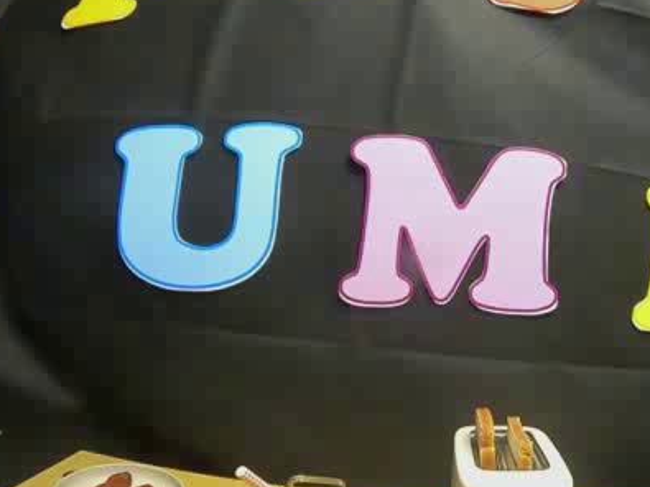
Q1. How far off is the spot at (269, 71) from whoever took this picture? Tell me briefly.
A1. Around 870 mm.

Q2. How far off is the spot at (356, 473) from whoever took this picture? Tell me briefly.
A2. Around 792 mm.

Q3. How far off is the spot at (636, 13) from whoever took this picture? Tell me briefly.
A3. Around 795 mm.

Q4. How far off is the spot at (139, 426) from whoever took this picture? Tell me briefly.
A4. Around 870 mm.

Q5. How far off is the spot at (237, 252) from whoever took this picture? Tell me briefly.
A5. Around 849 mm.

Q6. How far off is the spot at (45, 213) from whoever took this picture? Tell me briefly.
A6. Around 922 mm.

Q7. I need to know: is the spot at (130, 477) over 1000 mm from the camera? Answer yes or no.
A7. No.

